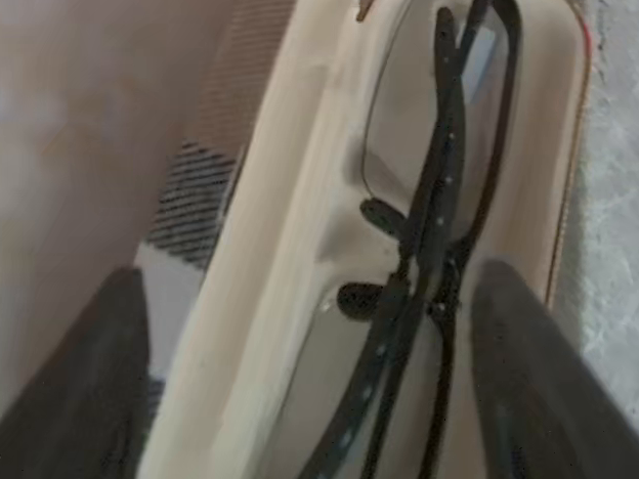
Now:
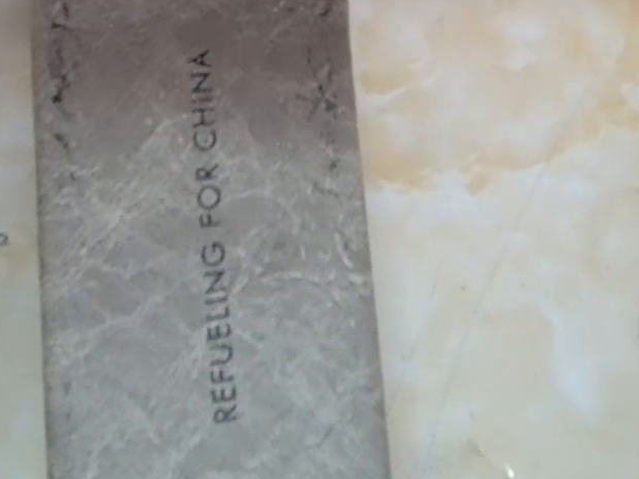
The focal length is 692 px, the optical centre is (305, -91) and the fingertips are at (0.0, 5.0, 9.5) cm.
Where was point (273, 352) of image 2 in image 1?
out of view
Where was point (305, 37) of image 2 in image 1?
out of view
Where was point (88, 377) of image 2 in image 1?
[607, 233]
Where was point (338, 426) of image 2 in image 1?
out of view
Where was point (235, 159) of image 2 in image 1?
out of view
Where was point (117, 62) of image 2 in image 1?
[623, 33]
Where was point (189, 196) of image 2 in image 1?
out of view
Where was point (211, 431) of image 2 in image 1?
out of view
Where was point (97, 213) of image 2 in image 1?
[614, 127]
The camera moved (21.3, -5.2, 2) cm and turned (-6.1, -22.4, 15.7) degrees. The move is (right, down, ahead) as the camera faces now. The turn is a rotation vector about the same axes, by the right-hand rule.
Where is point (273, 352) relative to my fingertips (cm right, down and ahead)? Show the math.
Match in image 1: out of view, so can't triangulate
Depth ≈ 13.7 cm
Right of the camera ≈ -0.6 cm
Down from the camera ≈ 8.2 cm
From the fingertips = (right, down, depth) − fingertips = (-0.6, 8.2, 13.7) − (0.0, 5.0, 9.5) = (-0.6, 3.2, 4.2) cm
Would the fingertips close on that exact spot? no
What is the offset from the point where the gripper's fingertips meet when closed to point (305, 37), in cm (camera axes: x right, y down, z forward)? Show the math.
Match in image 1: out of view, so can't triangulate
Depth ≈ 14.6 cm
Right of the camera ≈ 0.0 cm
Down from the camera ≈ 2.5 cm
From the fingertips = (right, down, depth) − fingertips = (0.0, 2.5, 14.6) − (0.0, 5.0, 9.5) = (0.0, -2.5, 5.1) cm
Would the fingertips close on that exact spot? no
